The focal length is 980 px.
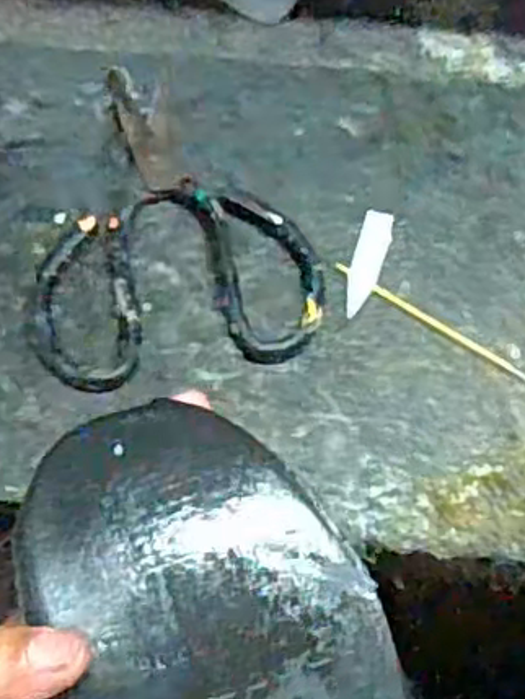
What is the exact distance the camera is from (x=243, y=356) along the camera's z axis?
0.46m

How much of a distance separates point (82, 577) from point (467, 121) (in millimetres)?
331

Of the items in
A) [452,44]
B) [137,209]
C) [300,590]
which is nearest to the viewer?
[300,590]

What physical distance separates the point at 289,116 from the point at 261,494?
26.2cm

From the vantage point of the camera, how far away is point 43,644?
27.1cm

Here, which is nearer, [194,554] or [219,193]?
[194,554]

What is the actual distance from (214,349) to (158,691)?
8.06 inches

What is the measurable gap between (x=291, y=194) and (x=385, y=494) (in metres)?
0.16

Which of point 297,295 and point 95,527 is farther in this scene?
point 297,295

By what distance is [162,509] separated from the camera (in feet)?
1.00

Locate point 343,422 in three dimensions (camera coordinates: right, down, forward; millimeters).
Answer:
(36, 33, 441)

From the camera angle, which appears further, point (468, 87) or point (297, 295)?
point (468, 87)

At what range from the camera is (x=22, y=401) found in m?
0.45

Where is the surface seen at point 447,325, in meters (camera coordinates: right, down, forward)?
(0.086, -0.010, 0.468)

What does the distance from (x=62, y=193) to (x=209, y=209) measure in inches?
2.91

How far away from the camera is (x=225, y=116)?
516mm

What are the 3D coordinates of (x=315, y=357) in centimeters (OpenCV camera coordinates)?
(2.4, 0.4, 45.7)

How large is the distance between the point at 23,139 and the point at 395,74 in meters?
0.19

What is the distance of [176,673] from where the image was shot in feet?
0.93

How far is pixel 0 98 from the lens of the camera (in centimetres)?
52.6

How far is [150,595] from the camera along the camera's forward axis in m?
0.29

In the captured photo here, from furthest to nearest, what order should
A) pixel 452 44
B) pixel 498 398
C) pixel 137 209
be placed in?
pixel 452 44, pixel 137 209, pixel 498 398

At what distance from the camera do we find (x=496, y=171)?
0.51 m
